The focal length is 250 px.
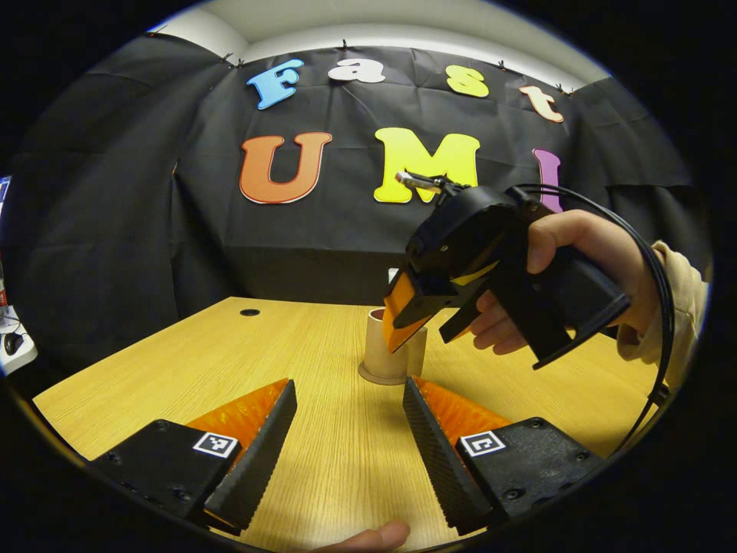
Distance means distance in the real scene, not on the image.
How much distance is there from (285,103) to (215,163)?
35.4 centimetres

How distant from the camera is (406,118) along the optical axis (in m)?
0.645

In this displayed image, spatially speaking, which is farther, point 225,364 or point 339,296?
point 339,296

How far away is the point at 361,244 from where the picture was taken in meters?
0.684

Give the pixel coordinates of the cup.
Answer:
[381, 346]

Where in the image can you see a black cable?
[666,309]

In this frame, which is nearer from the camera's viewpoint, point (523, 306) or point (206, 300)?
point (523, 306)

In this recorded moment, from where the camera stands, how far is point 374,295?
726 mm

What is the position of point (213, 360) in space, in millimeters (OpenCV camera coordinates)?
(-242, 151, 311)

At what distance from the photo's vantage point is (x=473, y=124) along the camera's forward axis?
2.136ft

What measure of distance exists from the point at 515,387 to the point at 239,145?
3.240ft

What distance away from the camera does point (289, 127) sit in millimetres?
637

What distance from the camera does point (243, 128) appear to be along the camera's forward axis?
611 millimetres

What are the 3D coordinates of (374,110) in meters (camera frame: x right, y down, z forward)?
(0.032, -0.630, 0.642)

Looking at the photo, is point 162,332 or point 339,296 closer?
point 162,332

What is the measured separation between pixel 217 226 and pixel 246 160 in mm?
261

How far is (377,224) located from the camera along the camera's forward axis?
68.3 centimetres

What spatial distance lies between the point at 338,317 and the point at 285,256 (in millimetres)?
255

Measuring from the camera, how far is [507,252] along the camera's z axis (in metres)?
0.164
